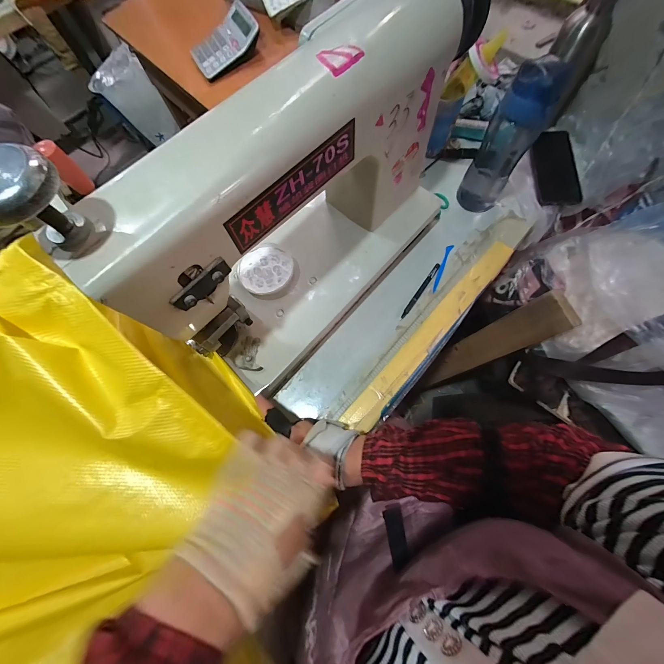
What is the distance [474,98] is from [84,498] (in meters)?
0.91

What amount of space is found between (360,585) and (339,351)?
31.8 centimetres

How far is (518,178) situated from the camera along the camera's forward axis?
562 mm

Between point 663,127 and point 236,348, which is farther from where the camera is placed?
point 663,127

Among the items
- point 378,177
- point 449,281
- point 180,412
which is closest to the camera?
point 180,412

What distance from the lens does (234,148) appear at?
23.9 cm

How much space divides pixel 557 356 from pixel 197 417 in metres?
0.66

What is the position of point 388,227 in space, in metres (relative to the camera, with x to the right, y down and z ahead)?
(0.096, -0.177, 0.480)

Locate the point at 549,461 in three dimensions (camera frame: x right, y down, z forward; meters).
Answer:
(0.203, 0.121, 0.264)

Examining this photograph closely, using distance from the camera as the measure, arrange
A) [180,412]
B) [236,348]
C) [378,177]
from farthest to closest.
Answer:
1. [236,348]
2. [378,177]
3. [180,412]

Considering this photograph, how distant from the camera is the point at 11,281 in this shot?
26.9cm

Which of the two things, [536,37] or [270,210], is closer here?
[270,210]

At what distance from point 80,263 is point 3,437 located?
0.22 metres

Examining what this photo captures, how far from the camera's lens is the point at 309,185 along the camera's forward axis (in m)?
0.29

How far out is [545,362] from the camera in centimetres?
55.9

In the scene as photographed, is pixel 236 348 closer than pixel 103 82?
Yes

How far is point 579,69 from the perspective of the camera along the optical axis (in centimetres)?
50.1

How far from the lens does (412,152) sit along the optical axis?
1.314 feet

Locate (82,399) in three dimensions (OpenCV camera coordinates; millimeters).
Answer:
(-226, 61, 257)

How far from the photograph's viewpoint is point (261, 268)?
466mm

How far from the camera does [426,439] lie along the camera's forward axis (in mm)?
316

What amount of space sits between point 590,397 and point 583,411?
3.7 centimetres

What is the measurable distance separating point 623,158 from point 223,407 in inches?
32.23
